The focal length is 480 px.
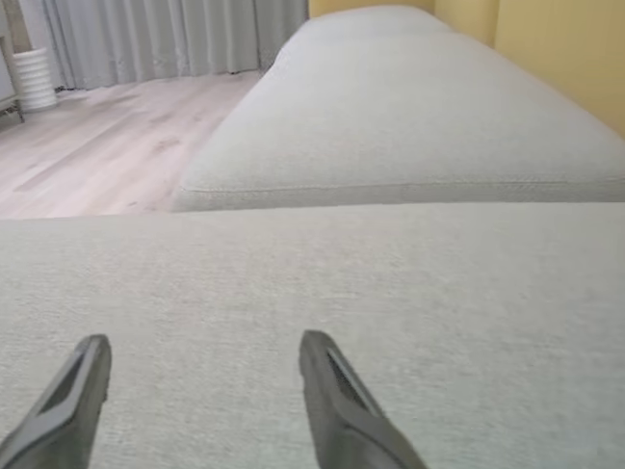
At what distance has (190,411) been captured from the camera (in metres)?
0.20

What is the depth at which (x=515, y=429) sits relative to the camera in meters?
0.20

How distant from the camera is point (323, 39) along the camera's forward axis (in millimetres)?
1605

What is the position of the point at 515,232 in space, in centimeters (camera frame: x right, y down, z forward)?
(13.1, 0.1, 35.5)

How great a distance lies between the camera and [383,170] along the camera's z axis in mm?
581

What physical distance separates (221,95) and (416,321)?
2877 millimetres

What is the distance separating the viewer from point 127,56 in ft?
12.04

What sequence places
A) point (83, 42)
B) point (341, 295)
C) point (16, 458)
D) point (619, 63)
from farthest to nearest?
point (83, 42) > point (619, 63) > point (341, 295) > point (16, 458)

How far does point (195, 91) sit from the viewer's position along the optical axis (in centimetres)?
313.7

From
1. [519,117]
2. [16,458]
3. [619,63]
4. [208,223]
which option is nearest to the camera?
[16,458]

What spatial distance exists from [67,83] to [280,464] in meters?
4.28

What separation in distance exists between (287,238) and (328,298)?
9.0 centimetres

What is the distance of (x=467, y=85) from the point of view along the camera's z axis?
2.681ft

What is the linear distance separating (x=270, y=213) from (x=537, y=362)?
23.6 cm

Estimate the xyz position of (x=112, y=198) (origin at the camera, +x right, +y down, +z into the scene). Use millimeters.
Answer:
(-661, -130, 1523)

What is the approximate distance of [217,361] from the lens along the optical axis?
0.22 m

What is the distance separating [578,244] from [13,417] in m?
0.34

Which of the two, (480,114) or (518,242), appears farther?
(480,114)

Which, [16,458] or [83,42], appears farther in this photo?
[83,42]

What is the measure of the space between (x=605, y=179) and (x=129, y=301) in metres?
0.51

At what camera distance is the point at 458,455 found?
0.18 m

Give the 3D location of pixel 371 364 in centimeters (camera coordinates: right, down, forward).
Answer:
(2.7, 6.0, 22.3)

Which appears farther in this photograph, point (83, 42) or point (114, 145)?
point (83, 42)
